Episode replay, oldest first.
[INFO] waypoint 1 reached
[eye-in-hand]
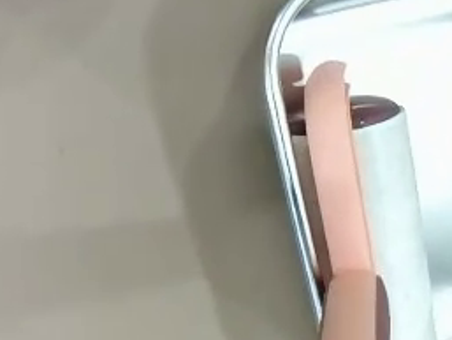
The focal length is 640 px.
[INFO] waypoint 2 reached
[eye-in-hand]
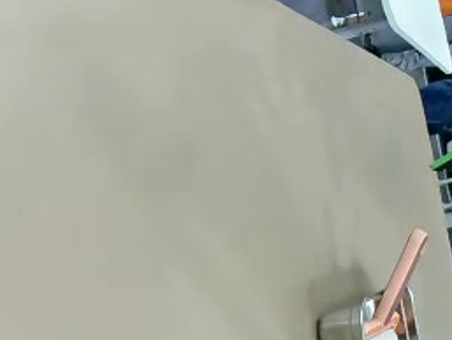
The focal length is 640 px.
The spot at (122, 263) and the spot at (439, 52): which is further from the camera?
the spot at (439, 52)
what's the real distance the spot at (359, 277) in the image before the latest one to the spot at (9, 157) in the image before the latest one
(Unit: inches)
about 5.0 in
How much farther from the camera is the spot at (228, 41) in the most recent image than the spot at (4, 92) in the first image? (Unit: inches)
15.6 in
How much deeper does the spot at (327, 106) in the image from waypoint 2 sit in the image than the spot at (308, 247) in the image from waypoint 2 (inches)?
about 5.2 in
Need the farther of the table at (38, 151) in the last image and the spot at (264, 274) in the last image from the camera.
the spot at (264, 274) in the last image
